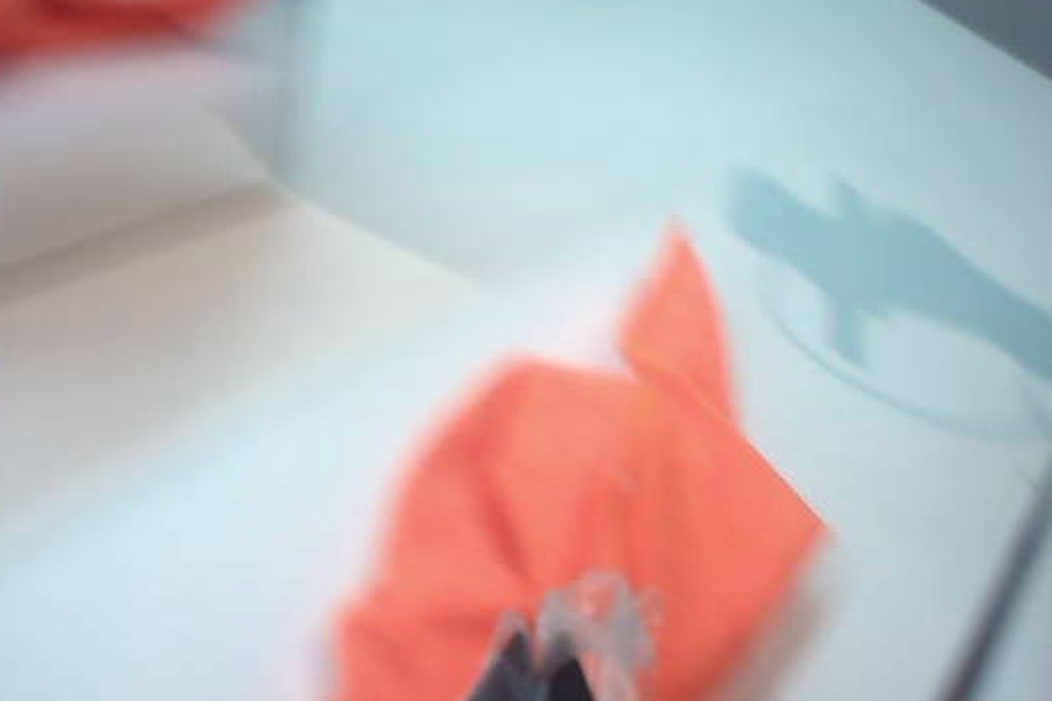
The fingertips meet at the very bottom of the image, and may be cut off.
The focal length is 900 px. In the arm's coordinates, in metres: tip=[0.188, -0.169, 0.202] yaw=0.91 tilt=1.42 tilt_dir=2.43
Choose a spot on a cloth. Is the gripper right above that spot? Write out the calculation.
Cloth: pixel (590, 529)
Where the gripper would land: below the picture
Offset right in the picture ~ 0.038 m
Offset up in the picture ~ 0.125 m
Picture right, in the arm's axes = (cos(yaw), sin(yaw)) = (cos(0.91), sin(0.91)) = (0.614, 0.790)
Picture up, in the arm's axes = (-sin(yaw), cos(yaw)) = (-0.790, 0.614)
Move = offset right * picture right + offset up * picture up = 0.038 * (0.614, 0.790) + 0.125 * (-0.790, 0.614) = (-0.075, 0.107) m
Goal = tip + move = (0.188, -0.169) + (-0.075, 0.107) = (0.113, -0.062) m
Distance to move = sqrt((-0.075)**2 + 0.107**2) = 0.131 m
Lined up (within 0.02 m)? 0.131 >= 0.02, so no
